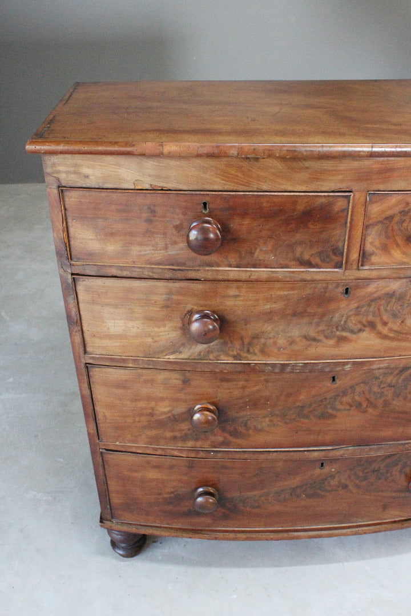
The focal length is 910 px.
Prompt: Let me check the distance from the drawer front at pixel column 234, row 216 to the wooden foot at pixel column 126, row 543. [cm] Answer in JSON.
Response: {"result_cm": 88}

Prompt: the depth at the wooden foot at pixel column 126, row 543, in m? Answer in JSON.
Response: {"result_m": 2.14}

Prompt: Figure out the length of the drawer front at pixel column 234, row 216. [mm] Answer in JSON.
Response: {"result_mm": 519}

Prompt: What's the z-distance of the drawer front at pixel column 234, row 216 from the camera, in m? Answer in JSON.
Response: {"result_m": 1.69}

